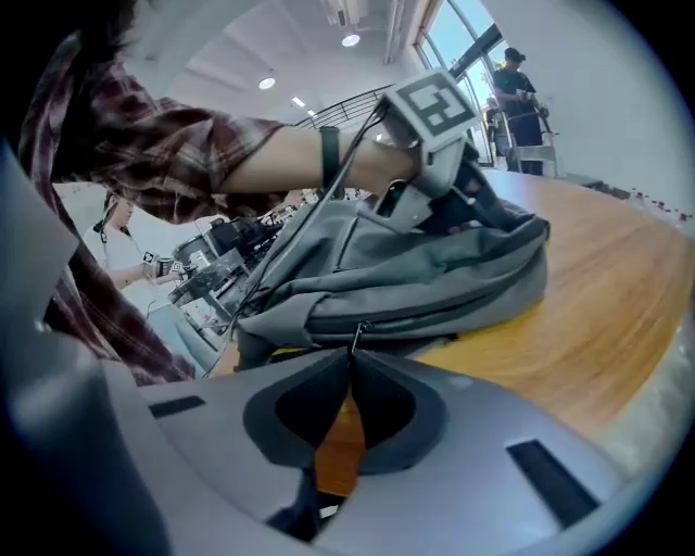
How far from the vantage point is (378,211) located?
15.6 cm

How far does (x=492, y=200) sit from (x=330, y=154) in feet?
0.57

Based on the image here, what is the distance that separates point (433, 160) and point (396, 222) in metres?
0.07

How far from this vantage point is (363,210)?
0.16m

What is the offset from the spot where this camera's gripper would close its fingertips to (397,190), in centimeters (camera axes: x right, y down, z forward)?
(5.1, -13.0, 3.5)

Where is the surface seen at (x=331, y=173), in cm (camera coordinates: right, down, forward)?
(-2.0, -10.6, 16.0)

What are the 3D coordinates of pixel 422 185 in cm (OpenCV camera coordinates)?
(6.1, -7.4, 12.3)

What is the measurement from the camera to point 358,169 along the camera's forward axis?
0.499ft

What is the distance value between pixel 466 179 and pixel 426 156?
5.3 centimetres

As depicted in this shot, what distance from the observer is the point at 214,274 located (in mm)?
1053

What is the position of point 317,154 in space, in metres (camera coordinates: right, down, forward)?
(-0.034, -0.121, 0.147)

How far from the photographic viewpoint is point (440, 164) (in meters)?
0.11

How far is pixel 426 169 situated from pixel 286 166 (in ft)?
0.45

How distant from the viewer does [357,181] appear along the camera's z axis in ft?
0.53

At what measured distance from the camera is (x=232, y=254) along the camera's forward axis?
1250 mm

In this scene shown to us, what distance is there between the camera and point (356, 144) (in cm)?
14.0

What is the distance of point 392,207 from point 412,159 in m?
0.05

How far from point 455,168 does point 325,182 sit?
130mm

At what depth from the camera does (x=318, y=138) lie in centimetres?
13.9
